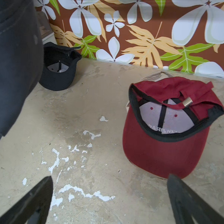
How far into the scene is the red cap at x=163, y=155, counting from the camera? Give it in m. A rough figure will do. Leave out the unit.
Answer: 0.29
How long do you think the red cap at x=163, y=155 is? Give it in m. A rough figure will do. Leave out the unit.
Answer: 0.24
